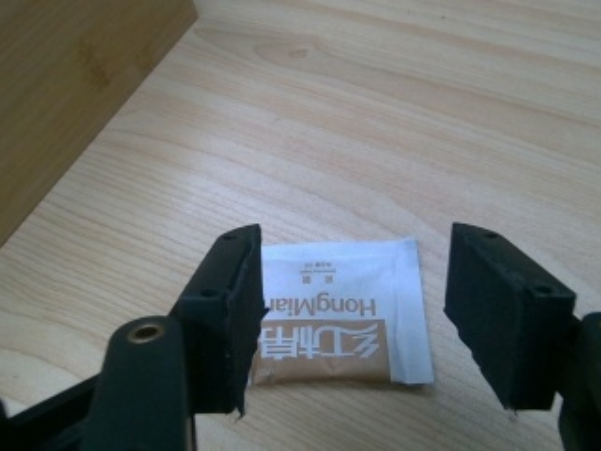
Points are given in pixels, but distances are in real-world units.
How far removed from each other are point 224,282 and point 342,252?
0.08 metres

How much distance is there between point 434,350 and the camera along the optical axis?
13.0 cm

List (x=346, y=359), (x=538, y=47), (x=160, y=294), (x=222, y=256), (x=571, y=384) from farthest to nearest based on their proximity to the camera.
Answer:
(x=538, y=47), (x=160, y=294), (x=346, y=359), (x=222, y=256), (x=571, y=384)

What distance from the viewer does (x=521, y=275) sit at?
0.233 feet

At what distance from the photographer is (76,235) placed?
168mm

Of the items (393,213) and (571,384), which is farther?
(393,213)

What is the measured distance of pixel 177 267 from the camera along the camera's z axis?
0.511 ft

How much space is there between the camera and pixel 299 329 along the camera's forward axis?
13.5 centimetres

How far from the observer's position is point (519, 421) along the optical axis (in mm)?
118

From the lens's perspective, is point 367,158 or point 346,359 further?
point 367,158

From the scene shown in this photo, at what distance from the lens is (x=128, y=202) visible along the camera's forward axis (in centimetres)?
17.3

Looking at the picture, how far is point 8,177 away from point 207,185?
0.07m

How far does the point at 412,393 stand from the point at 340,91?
0.13m

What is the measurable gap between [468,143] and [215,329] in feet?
0.45

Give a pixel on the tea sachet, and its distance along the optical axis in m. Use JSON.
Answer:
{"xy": [342, 314], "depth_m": 0.137}

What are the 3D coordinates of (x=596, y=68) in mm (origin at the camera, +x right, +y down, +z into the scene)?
(135, -72, 178)

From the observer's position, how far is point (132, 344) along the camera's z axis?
0.06 m

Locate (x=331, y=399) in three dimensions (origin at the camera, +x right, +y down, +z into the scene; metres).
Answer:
(0.010, 0.054, 0.127)
